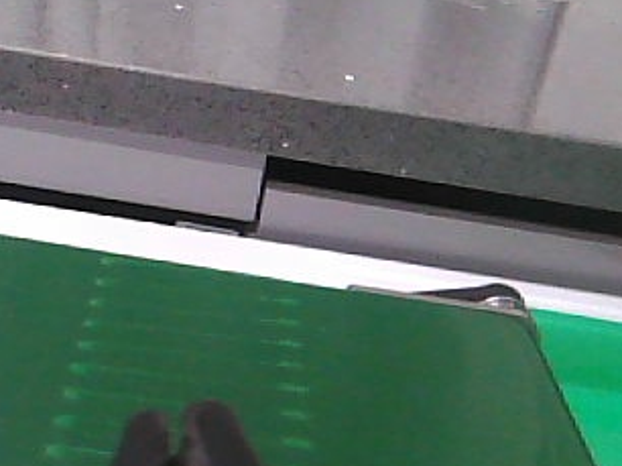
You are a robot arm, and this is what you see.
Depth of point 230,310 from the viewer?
around 0.381 m
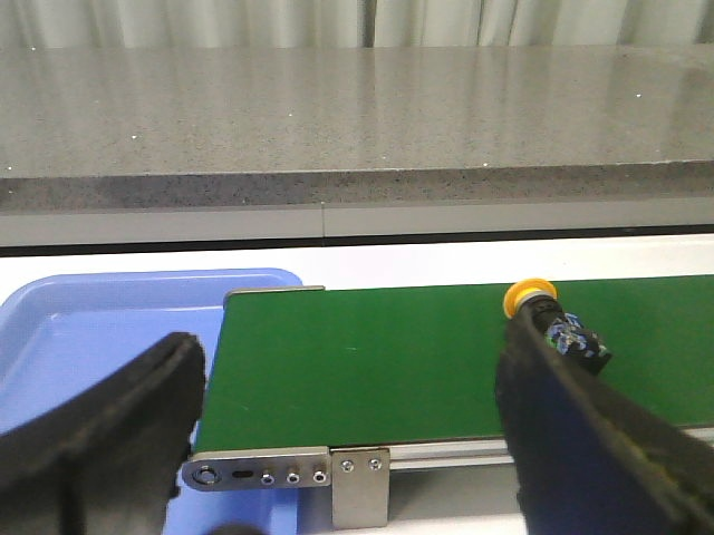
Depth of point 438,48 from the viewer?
around 1.098 m
